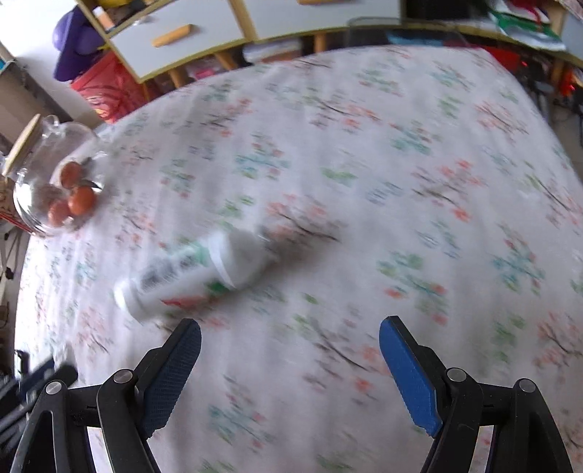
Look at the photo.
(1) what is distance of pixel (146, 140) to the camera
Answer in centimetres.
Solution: 24.3 cm, roughly.
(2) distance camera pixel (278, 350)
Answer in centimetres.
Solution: Roughly 14.1 cm.
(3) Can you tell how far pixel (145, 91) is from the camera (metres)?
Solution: The depth is 0.596 m.
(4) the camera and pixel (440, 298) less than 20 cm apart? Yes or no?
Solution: Yes
